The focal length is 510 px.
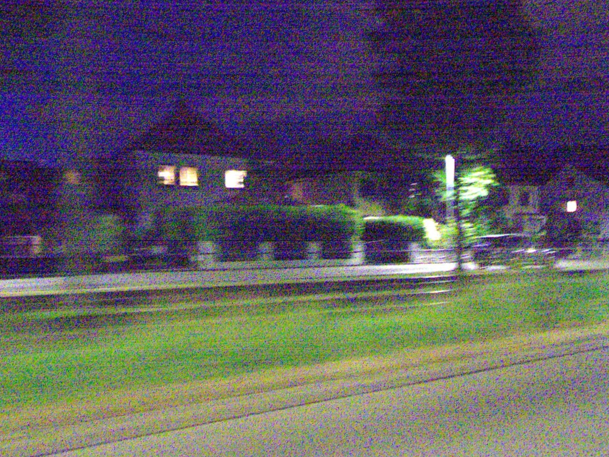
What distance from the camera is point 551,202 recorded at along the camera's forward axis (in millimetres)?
65613

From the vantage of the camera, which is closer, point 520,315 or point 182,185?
point 520,315

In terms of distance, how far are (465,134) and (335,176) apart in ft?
68.9

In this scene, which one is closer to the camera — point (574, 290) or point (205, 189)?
point (574, 290)

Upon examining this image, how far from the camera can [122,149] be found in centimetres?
3008

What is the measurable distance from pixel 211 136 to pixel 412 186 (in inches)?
566

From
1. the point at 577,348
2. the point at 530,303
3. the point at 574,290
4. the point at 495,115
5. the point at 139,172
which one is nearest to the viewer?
the point at 577,348

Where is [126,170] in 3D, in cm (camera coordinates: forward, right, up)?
(3088, -1101, 342)

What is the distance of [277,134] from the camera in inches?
1963

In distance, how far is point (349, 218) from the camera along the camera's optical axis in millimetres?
26663

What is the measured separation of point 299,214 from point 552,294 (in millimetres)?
16813

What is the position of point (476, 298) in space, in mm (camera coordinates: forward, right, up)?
(7593, 2453, -965)

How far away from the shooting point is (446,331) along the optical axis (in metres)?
6.75

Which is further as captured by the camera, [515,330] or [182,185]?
[182,185]

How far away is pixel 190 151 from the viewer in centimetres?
3217

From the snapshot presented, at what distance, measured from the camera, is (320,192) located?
43208 millimetres

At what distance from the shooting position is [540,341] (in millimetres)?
6598

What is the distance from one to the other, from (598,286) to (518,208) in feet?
143

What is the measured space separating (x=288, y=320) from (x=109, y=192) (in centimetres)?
2981

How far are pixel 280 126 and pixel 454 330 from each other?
47.9m

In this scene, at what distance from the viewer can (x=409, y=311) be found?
7261 mm

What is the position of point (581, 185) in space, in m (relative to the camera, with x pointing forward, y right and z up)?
(62.37, 32.11, 4.88)

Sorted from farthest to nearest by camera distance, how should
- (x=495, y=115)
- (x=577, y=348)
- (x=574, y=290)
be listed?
(x=495, y=115)
(x=574, y=290)
(x=577, y=348)
